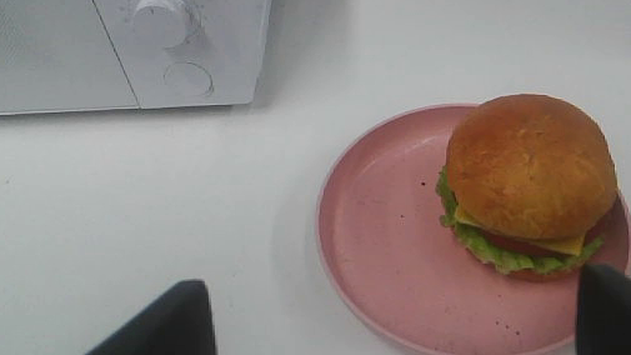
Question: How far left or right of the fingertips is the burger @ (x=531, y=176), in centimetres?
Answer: 8.0 cm to the right to line up with the burger @ (x=531, y=176).

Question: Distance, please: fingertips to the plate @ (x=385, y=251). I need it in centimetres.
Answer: 27.8 cm in a straight line.

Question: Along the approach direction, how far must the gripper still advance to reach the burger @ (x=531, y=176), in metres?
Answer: Estimated 0.194 m.

